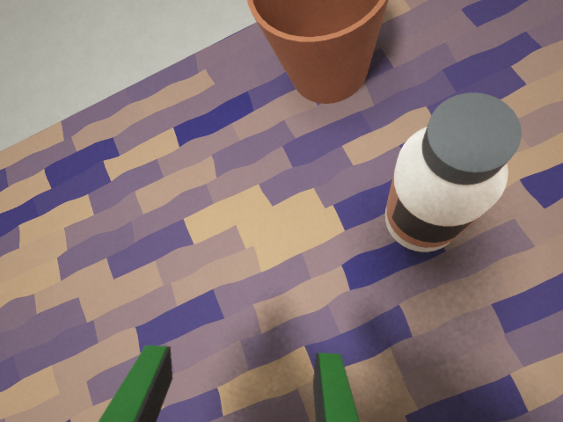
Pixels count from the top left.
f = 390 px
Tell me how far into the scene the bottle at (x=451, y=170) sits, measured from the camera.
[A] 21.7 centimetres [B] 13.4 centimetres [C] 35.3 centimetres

[B]

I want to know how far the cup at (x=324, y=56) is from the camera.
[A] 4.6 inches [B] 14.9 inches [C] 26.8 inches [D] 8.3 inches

[D]

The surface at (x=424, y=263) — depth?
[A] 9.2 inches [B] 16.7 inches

[A]

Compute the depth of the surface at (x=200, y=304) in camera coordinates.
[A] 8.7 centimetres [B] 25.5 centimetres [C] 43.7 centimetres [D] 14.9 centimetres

[B]

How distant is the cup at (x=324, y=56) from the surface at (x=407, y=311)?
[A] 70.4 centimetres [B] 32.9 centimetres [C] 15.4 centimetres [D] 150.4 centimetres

[C]

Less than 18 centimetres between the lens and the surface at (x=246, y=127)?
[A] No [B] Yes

[A]

